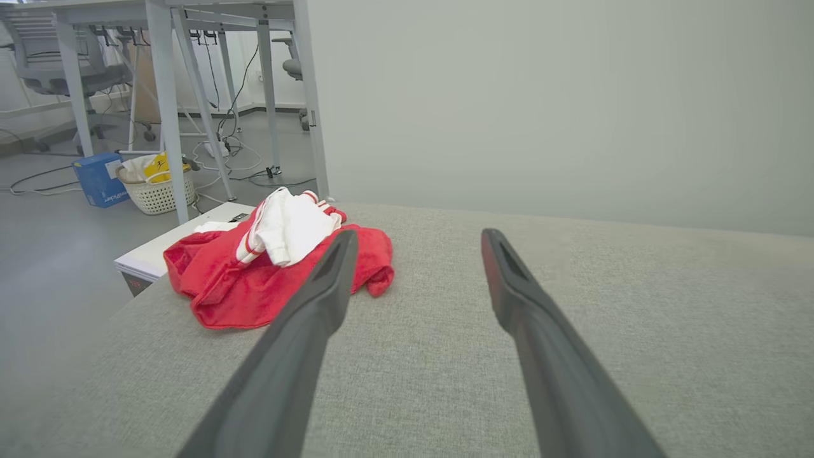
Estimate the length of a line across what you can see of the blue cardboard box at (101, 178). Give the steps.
Physical size ≈ 21.5 cm
Edges: (95, 155), (109, 206)
Size in pixels = sqrt((109 - 95)^2 + (206 - 155)^2) = 53 px
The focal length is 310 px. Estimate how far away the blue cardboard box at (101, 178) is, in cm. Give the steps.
Distance = focal length * physical size / size in pixels = 310 * 21.5 / 53 = 125.8 cm
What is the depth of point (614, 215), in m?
0.666
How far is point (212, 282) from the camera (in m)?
0.254
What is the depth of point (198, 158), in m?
1.806
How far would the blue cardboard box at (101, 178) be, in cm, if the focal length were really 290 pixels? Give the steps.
Distance = focal length * physical size / size in pixels = 290 * 21.5 / 53 = 117.6 cm
